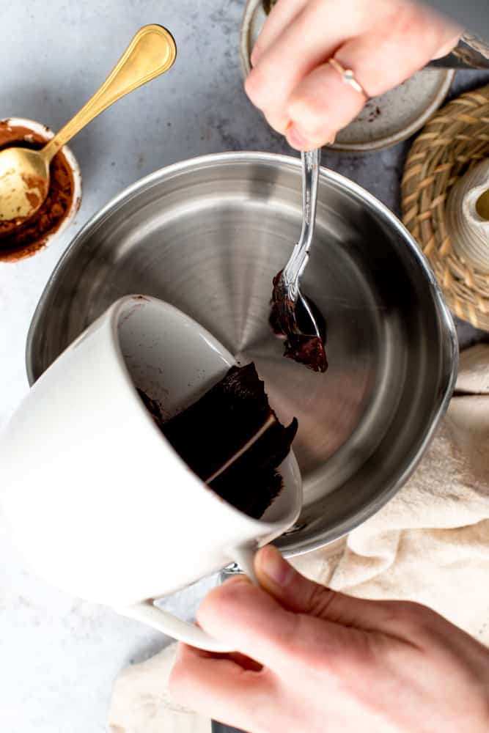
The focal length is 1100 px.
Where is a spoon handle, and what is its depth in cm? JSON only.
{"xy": [122, 79], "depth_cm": 48.0}
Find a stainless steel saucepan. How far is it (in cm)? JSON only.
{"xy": [229, 293], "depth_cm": 51.1}
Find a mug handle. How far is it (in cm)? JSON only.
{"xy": [185, 626], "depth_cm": 37.5}
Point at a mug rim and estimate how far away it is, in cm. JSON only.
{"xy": [147, 416], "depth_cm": 35.8}
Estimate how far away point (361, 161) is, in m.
0.53
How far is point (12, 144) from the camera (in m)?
0.49
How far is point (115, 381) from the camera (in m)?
0.36
